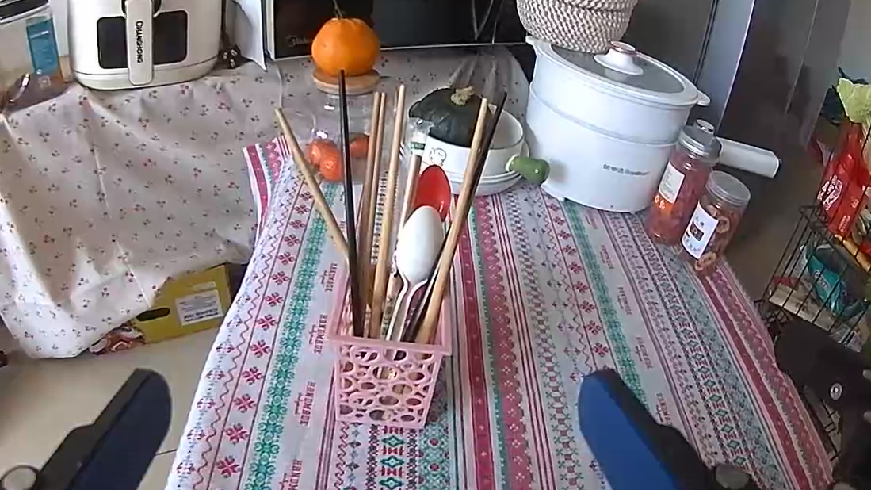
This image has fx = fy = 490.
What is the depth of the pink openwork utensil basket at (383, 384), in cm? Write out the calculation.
Real span ≈ 7.3 cm
Edges: (328, 343), (439, 368)
Span in pixels = sqrt((439 - 328)^2 + (368 - 343)^2) = 114 px
Distance = focal length * real span / span in pixels = 490 * 7.3 / 114 = 31.4 cm
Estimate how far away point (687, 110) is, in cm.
49.4
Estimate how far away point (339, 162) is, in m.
0.587
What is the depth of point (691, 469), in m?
0.062
